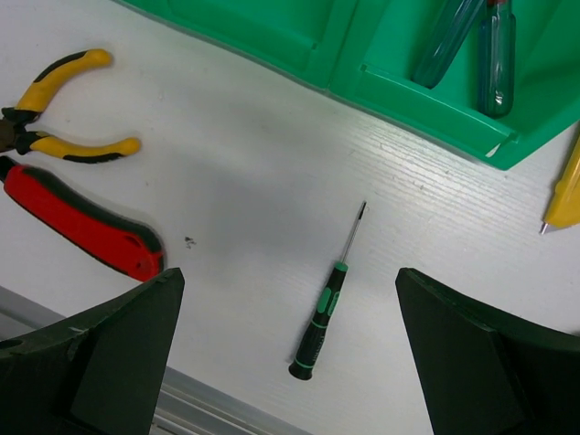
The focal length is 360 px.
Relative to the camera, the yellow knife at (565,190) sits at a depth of 9 inches.
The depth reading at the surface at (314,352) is 11 inches.
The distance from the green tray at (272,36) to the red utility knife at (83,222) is 7 inches.
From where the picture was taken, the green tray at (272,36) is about 8 inches away.
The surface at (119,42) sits 10 inches from the camera.
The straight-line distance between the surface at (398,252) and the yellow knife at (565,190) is 5 inches.
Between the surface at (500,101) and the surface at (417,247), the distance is 4 inches.
